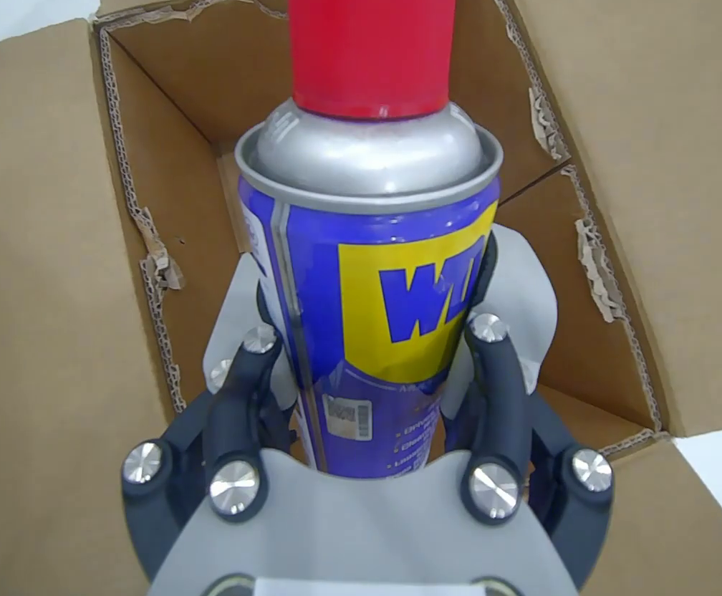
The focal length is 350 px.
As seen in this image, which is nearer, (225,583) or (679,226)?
(225,583)

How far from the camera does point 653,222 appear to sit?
155 mm

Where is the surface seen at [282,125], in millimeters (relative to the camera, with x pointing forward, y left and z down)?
(69, 17, -37)

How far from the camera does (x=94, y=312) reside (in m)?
0.158

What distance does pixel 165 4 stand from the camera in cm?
16.6

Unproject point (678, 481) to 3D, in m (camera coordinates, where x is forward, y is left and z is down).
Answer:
(0.156, -0.154, 0.091)

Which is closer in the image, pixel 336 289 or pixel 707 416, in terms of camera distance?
pixel 336 289

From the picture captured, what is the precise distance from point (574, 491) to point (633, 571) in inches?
5.12

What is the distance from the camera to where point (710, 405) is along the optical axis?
0.515 feet

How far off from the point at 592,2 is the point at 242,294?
23.0 centimetres

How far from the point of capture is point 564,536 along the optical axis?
0.063m

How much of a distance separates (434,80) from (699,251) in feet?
0.582

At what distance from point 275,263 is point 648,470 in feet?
0.675

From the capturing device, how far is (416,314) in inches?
3.11

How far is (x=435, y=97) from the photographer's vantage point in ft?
0.211

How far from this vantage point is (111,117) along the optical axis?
0.167 metres

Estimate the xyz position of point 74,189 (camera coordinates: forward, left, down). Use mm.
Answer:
(158, 139, -52)

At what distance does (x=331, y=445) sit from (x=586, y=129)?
7.62 inches

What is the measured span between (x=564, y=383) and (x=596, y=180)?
0.152 meters

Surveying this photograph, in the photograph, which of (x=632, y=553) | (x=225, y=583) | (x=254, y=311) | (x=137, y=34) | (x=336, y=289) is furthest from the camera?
(x=137, y=34)

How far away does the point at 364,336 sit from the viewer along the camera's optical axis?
0.271 feet

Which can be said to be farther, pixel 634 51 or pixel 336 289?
pixel 634 51

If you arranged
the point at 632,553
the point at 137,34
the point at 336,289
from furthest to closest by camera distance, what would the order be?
the point at 137,34
the point at 632,553
the point at 336,289
